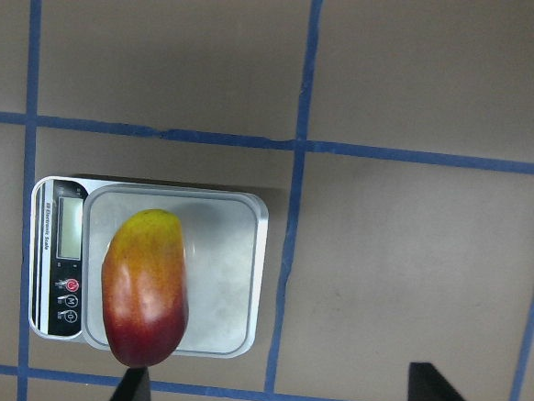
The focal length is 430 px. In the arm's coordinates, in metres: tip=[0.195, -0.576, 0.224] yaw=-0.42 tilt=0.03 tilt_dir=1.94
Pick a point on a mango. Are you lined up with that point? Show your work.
Mango: pixel (143, 266)
Where the gripper would land: (265, 268)
Offset right in the image ≈ -0.086 m
Offset up in the image ≈ 0.015 m
Image right, in the arm's axes = (cos(yaw), sin(yaw)) = (cos(-0.42), sin(-0.42)) = (0.913, -0.408)
Image up, in the arm's axes = (-sin(yaw), cos(yaw)) = (0.408, 0.913)
Move = offset right * image right + offset up * image up = -0.086 * (0.913, -0.408) + 0.015 * (0.408, 0.913) = (-0.072, 0.049) m
Goal = tip + move = (0.195, -0.576) + (-0.072, 0.049) = (0.123, -0.527) m
Length of the move = sqrt((-0.072)^2 + 0.049^2) = 0.087 m
Lined up (within 0.02 m)? 0.087 >= 0.02, so no
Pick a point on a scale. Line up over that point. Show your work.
Scale: pixel (78, 213)
Where the gripper would land: (265, 268)
Offset right in the image ≈ -0.161 m
Offset up in the image ≈ 0.049 m
Image right, in the arm's axes = (cos(yaw), sin(yaw)) = (cos(-0.42), sin(-0.42)) = (0.913, -0.408)
Image up, in the arm's axes = (-sin(yaw), cos(yaw)) = (0.408, 0.913)
Move = offset right * image right + offset up * image up = -0.161 * (0.913, -0.408) + 0.049 * (0.408, 0.913) = (-0.127, 0.110) m
Goal = tip + move = (0.195, -0.576) + (-0.127, 0.110) = (0.068, -0.466) m
Length of the move = sqrt((-0.127)^2 + 0.110^2) = 0.168 m
Lined up to begin with (within 0.02 m)? 0.168 >= 0.02, so no
